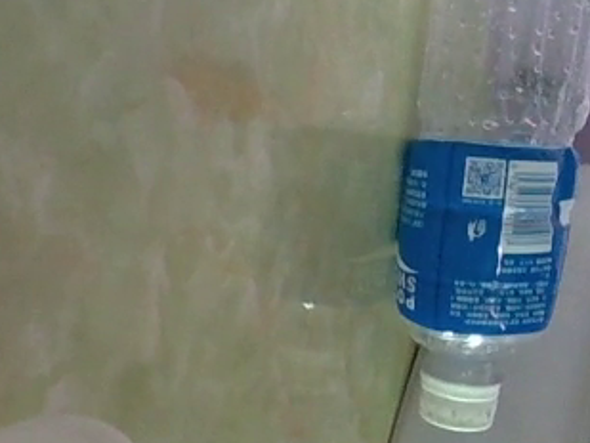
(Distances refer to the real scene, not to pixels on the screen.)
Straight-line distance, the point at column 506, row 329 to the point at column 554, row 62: 3.7 inches.
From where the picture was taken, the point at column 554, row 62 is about 10.9 inches away.
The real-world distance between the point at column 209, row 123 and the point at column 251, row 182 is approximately 1.0 inches.
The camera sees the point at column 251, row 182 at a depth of 7.3 inches.
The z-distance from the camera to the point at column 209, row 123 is 6.4 inches.
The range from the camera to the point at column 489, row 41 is 11.0 inches.
